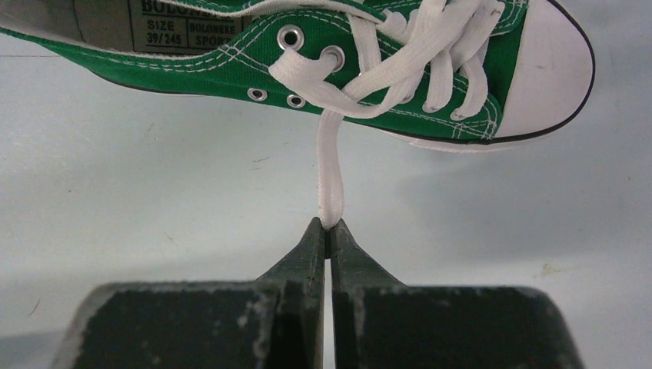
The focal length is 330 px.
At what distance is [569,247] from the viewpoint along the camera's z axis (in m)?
0.247

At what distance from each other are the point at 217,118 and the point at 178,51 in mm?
46

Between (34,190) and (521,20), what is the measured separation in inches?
10.64

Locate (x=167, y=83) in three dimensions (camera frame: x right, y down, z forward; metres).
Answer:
(-0.061, -0.038, 0.124)

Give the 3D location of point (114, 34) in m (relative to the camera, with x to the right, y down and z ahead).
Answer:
(-0.091, -0.064, 0.139)

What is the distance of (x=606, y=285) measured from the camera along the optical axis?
263 millimetres

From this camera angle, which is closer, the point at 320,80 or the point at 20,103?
the point at 320,80

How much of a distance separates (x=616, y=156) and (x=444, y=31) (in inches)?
7.47

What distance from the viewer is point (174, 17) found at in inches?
5.52

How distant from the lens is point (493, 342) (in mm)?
31

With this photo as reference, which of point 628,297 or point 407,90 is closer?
point 407,90

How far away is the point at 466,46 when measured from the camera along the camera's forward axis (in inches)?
5.42

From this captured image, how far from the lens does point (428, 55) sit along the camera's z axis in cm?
12.4

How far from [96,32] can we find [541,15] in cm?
20.0

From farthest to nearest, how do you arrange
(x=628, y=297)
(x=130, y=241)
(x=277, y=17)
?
(x=628, y=297) > (x=130, y=241) > (x=277, y=17)

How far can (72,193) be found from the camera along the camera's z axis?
0.189 m

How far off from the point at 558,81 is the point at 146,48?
0.193m

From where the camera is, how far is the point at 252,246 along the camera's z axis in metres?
0.213

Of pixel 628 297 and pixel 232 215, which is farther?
pixel 628 297

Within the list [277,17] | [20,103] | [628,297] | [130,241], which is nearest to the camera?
[277,17]

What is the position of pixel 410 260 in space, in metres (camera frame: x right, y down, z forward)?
(0.058, 0.053, 0.232)

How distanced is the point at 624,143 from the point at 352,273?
246mm

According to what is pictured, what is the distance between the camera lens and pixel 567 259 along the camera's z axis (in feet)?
0.820
